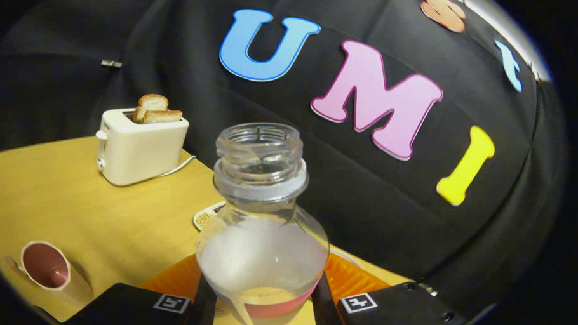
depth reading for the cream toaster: 35.3 cm
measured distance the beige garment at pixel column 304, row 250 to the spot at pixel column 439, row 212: no beige garment in this image
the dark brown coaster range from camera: dark brown coaster not found
